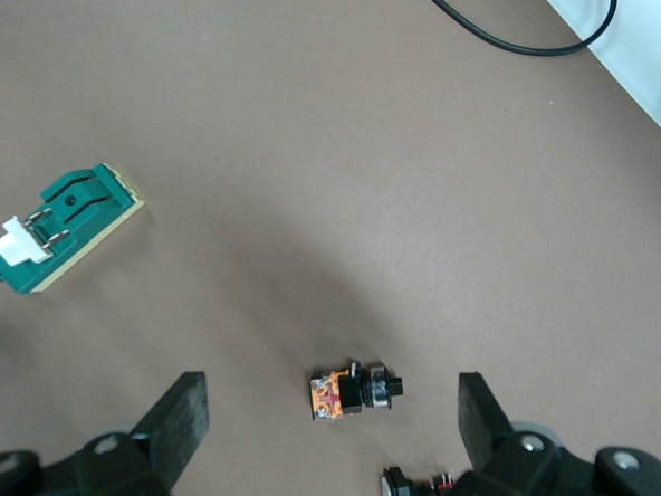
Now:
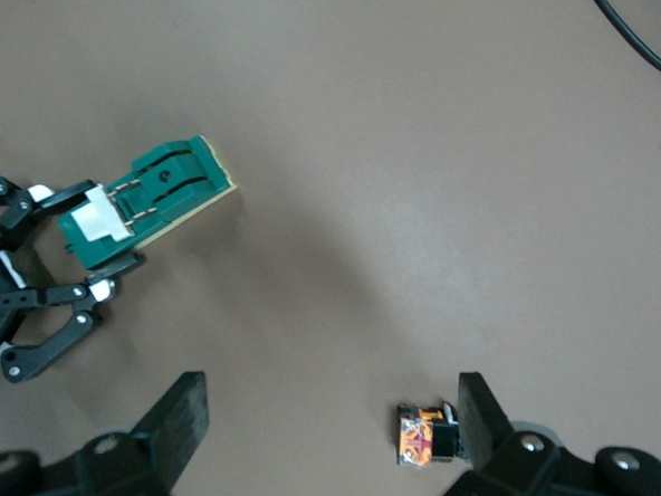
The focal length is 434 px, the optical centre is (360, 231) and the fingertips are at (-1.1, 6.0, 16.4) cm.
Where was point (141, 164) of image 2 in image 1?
[48, 194]
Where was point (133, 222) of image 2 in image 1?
[50, 244]
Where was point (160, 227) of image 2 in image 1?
[78, 246]
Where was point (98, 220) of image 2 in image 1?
[16, 246]
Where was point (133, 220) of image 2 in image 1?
[49, 243]
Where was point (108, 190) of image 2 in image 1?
[25, 220]
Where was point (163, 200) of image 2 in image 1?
[72, 221]
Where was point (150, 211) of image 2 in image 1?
[64, 233]
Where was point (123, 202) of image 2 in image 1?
[40, 229]
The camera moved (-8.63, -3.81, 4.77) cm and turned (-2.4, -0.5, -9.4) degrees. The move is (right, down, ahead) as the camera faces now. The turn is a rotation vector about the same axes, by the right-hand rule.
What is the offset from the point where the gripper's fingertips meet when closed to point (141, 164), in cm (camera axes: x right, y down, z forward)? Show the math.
Match in image 1: (48, 194)
Lens distortion: small
Without the rotation = (48, 194) rotated by (2.4, 0.5, 9.4) degrees = (63, 126)
Parallax in x = 63 - 141 = -78 px
Pixels from centre = 63 - 360 = -297 px
Depth = (focal length × move right - pixels from centre × move ahead) / parallax = (434 × (-8.63) - (-297) × 4.77) / (-78) = (-3745.42 - (-1416.69)) / (-78) = -2328.73 / (-78) = 29.9 cm
Right of the camera = (x - centre x) × depth / focal length = (141 - 360) × 29.9 / 434 = -15.1 cm
Down from the camera = (y - centre y) × depth / focal length = (164 - 231) × 29.9 / 434 = -4.6 cm
From the fingertips = (right, down, depth) - fingertips = (-15.1, -4.6, 29.9) - (-1.1, 6.0, 16.4) = (-14.0, -10.6, 13.5) cm
Between the fingers? no
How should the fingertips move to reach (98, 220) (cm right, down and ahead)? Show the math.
Match in image 1: (16, 246)
Lens distortion: small
Without the rotation = (16, 246) rotated by (2.4, 0.5, 9.4) degrees = (25, 172)
Parallax in x = 25 - 98 = -73 px
Pixels from centre = 25 - 360 = -335 px
Depth = (focal length × move right - pixels from centre × move ahead) / parallax = (434 × (-8.63) - (-335) × 4.77) / (-73) = (-3745.42 - (-1597.95)) / (-73) = -2147.47 / (-73) = 29.4 cm
Right of the camera ≈ -17.9 cm
Down from the camera ≈ -0.8 cm
From the fingertips = (right, down, depth) - fingertips = (-17.9, -0.8, 29.4) - (-1.1, 6.0, 16.4) = (-16.8, -6.8, 13.0) cm
Between the fingers? no
